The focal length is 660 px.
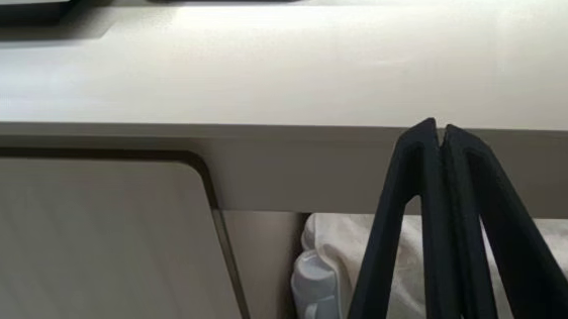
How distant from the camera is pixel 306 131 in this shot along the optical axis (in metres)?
0.527

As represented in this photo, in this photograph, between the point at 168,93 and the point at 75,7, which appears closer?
the point at 168,93

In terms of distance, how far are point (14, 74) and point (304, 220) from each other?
429 millimetres

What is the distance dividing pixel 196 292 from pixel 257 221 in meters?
0.098

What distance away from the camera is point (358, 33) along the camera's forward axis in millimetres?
632

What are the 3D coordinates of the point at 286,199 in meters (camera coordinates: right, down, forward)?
(0.004, 0.035, 0.585)

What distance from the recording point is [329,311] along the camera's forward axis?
2.709 ft

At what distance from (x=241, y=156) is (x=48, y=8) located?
0.299 meters

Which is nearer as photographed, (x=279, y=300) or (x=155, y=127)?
(x=155, y=127)

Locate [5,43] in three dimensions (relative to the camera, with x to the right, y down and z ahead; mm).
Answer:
(-270, -114, 696)

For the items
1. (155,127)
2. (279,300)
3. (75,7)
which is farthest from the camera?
(279,300)

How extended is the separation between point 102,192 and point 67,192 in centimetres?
3.3

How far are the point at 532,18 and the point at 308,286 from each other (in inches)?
16.43

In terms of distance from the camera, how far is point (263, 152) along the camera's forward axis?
55.2 centimetres

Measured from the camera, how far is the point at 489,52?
22.76 inches

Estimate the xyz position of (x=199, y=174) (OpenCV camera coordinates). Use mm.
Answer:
(-69, 12, 569)

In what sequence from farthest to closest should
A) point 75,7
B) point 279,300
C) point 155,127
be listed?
point 279,300
point 75,7
point 155,127

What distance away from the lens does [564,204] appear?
0.521 metres

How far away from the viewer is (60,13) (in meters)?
0.730

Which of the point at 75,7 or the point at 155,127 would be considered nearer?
the point at 155,127

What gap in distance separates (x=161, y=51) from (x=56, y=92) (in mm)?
100

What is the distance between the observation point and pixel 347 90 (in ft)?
1.830

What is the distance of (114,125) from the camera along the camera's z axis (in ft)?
1.846
